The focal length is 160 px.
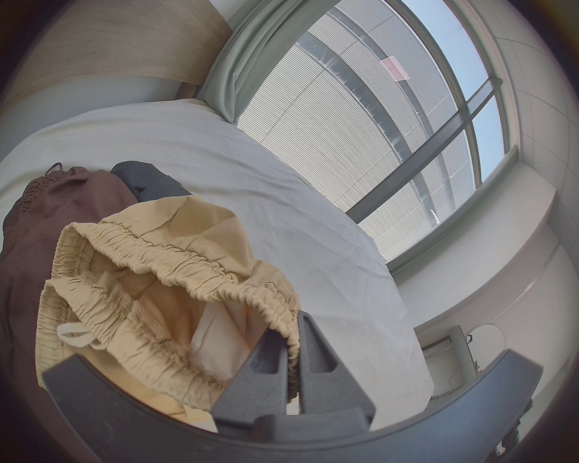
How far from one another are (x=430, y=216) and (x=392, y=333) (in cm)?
157.5

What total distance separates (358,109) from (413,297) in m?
2.030

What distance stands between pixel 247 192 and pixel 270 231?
0.143 m

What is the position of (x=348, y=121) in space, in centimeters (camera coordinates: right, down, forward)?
(41.8, -79.0, 93.4)

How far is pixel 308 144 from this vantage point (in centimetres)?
103.8

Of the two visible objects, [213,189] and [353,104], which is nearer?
[213,189]

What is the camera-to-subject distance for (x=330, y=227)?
0.780 meters

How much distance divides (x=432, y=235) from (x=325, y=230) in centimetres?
171.1

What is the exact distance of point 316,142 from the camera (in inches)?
40.54

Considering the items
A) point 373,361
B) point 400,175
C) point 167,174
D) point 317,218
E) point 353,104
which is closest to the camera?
point 167,174

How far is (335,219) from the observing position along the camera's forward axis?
93.0 centimetres

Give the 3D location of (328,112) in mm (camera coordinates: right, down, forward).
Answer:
(267, -816, 886)

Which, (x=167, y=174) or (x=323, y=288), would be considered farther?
(x=323, y=288)

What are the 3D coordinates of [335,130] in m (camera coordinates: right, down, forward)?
(0.329, -0.727, 0.979)

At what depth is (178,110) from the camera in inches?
17.86

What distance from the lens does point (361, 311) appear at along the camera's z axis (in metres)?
0.465

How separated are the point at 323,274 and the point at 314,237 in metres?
0.155

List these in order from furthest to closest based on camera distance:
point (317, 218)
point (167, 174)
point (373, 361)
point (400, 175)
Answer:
1. point (400, 175)
2. point (317, 218)
3. point (373, 361)
4. point (167, 174)

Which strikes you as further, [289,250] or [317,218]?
[317,218]

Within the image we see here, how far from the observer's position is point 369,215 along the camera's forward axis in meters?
1.388

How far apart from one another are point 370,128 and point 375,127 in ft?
0.144

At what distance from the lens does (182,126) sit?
407 millimetres

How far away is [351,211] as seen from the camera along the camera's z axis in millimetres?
1472
